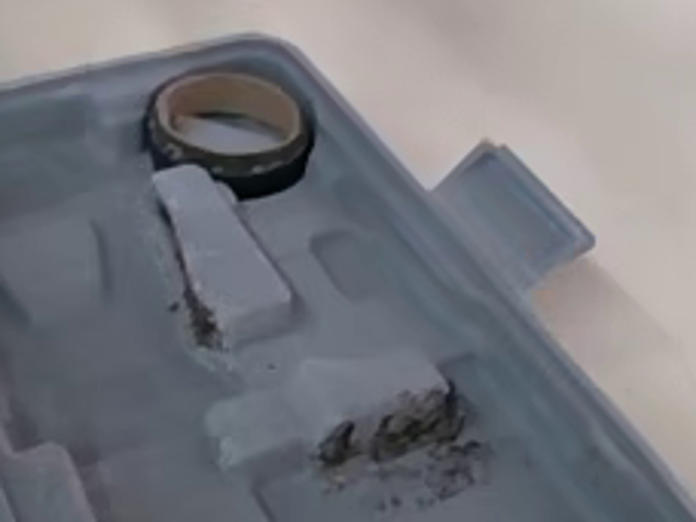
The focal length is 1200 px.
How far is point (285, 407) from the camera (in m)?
0.246
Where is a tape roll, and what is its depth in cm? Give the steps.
Pixel: (203, 96)
Opposite edges: (154, 100), (308, 159)
Size in pixels = √((308 - 154)² + (159 - 100)²) = 165 px
Real size ≈ 4.2 cm
Depth = focal length × real size / size in pixels = 1200 × 4.2 / 165 = 30.5 cm
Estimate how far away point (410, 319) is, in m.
0.270
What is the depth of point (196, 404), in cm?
24.9
